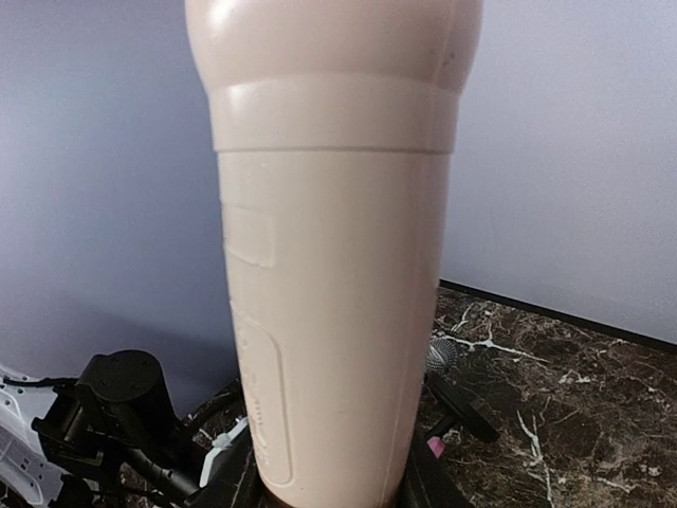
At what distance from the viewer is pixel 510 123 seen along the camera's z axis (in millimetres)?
406

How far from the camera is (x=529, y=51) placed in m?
0.33

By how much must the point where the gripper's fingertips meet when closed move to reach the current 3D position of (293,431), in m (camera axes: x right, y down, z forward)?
(-0.007, -0.020, -0.033)

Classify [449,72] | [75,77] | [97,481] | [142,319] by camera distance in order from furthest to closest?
[142,319]
[75,77]
[97,481]
[449,72]

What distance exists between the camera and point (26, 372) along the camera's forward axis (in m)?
0.48

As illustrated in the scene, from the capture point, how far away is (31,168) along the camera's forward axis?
0.45 meters

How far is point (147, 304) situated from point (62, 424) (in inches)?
15.34

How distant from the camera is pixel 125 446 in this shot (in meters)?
0.24

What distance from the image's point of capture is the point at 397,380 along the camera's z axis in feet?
0.20

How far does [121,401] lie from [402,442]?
0.727 ft

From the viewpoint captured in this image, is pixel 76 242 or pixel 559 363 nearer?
pixel 559 363

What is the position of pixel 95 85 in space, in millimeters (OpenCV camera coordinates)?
(-399, -289, 483)

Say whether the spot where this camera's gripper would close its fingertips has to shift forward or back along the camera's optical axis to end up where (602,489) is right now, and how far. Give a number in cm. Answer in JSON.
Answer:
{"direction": "forward", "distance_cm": 15.3}

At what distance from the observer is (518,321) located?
1.666ft

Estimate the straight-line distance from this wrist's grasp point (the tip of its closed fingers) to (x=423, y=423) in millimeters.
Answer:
398

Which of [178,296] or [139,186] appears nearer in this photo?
[139,186]

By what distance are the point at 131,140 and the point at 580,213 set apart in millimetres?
697

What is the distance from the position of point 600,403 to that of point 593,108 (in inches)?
13.57

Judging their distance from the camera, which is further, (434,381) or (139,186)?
(139,186)

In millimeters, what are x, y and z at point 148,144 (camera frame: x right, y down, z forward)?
(-315, -192, 560)

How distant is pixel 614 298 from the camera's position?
39.8 cm

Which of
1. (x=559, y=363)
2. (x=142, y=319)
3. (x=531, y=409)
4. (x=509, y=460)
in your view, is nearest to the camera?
(x=509, y=460)

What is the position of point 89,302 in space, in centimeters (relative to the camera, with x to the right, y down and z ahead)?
(-42.3, 8.3, 54.0)

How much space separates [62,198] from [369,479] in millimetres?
638

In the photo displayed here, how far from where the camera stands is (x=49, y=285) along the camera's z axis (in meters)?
0.49

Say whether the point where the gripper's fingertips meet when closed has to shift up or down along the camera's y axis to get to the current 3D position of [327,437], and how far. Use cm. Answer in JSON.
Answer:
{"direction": "up", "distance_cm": 1.9}

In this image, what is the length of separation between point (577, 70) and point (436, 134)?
1.304 ft
